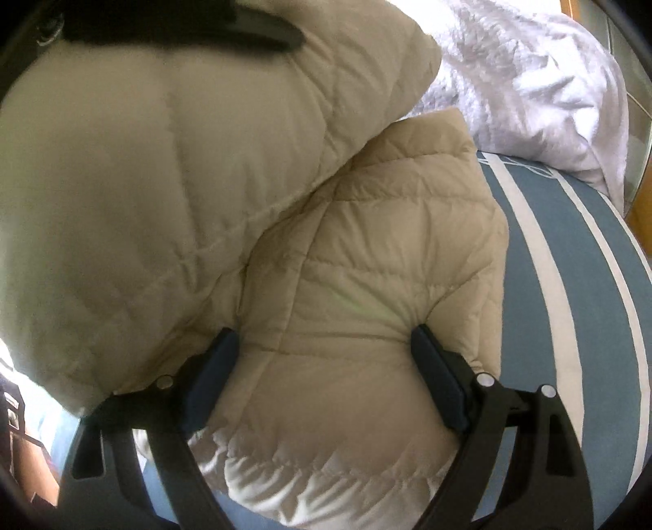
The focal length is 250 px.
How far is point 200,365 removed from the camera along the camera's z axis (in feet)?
0.244

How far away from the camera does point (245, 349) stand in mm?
101

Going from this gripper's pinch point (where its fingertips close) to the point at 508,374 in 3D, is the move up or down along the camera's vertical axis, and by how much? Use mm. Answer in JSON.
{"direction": "down", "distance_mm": 32}

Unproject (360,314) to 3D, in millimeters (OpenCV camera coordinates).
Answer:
(14, 19, 98)

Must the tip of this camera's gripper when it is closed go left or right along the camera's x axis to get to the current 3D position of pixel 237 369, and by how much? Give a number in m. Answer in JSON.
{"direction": "left", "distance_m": 0.037}

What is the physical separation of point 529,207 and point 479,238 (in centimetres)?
20.3

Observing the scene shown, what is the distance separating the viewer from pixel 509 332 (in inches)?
5.22

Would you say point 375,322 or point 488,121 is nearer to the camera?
point 375,322

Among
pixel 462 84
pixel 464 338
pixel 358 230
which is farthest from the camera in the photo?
pixel 462 84

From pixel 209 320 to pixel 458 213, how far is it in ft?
0.399

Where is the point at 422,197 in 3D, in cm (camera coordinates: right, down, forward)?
(4.5, -3.1, 10.5)

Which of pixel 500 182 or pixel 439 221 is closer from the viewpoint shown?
pixel 439 221

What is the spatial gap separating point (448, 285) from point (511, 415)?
0.059 meters

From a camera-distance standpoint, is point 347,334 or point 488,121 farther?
point 488,121

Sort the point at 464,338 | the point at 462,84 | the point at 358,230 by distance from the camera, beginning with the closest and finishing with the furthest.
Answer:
the point at 464,338 → the point at 358,230 → the point at 462,84

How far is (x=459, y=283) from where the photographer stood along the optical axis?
0.308ft

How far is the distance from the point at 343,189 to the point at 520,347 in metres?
0.153

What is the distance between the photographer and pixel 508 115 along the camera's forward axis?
0.740 feet

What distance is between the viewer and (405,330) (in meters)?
0.097

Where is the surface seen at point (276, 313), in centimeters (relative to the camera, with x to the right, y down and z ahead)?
(-2.0, 2.0, 10.3)

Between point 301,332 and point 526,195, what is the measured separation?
0.980 feet

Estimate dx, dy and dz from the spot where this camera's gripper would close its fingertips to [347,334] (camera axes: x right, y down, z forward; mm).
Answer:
(8, -9, -33)

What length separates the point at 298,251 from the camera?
0.108 metres

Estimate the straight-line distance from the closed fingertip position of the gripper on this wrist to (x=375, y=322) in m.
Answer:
0.040

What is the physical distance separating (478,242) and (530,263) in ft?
0.428

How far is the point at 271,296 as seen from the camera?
0.106 m

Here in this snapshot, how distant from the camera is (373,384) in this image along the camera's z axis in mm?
85
